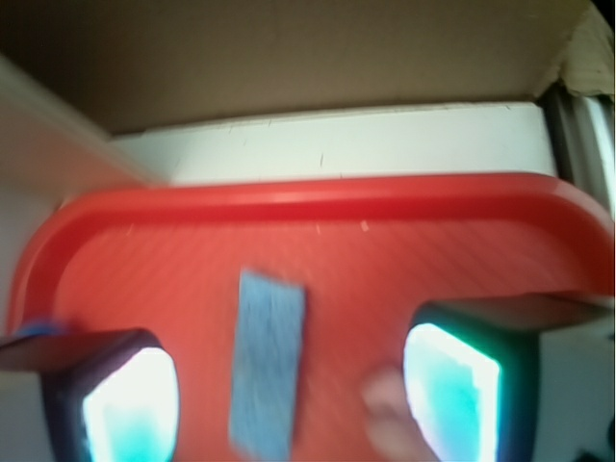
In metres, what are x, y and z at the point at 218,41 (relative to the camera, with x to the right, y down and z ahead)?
(-0.032, -0.084, 0.134)

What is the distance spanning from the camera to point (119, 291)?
0.528 feet

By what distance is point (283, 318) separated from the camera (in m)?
0.129

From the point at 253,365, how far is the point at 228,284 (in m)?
0.043

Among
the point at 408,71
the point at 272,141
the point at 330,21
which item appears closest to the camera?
the point at 330,21

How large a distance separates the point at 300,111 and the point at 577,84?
144 millimetres

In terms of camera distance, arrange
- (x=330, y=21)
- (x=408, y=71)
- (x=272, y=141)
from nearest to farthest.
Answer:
(x=330, y=21) → (x=408, y=71) → (x=272, y=141)

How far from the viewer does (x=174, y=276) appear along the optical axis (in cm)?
15.9

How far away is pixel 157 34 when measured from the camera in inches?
5.03

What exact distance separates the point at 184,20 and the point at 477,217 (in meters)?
0.153

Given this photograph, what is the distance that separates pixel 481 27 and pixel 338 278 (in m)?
0.125

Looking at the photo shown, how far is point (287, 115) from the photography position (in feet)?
0.592

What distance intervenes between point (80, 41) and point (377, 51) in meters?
0.131

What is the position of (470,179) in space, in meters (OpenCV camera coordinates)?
(0.078, -0.025, 0.137)

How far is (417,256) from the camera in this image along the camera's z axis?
14.5 cm

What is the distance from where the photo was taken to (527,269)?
137 mm

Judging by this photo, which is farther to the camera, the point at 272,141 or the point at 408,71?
the point at 272,141

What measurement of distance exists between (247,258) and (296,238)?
0.026m

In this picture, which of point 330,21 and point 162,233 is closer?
point 330,21

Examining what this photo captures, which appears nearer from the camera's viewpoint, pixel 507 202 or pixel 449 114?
pixel 507 202

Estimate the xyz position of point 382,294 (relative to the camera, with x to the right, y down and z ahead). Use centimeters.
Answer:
(4.1, 2.6, 14.3)

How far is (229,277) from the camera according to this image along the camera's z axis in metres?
0.155

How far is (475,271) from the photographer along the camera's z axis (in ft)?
0.460
